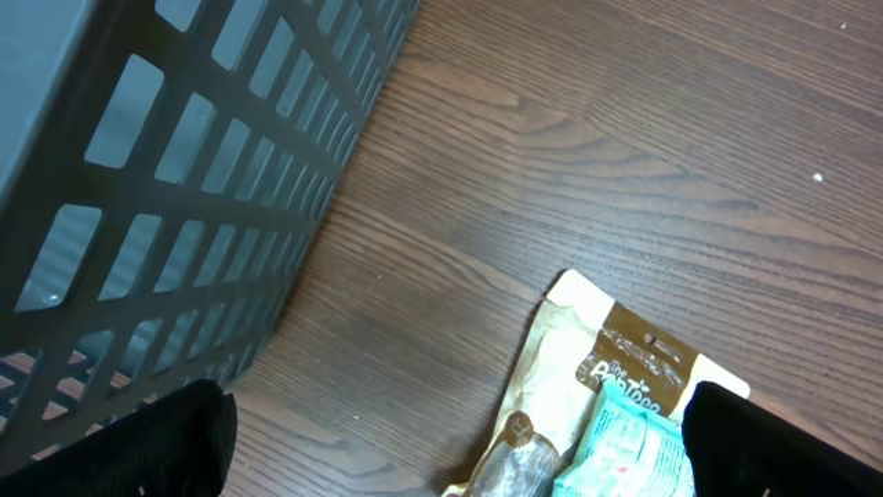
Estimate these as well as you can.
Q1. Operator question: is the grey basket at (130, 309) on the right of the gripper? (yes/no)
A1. no

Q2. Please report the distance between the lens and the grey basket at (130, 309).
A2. 146mm

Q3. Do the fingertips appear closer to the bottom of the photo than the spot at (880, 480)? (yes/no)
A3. no

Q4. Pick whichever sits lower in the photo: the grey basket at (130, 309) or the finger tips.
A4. the finger tips

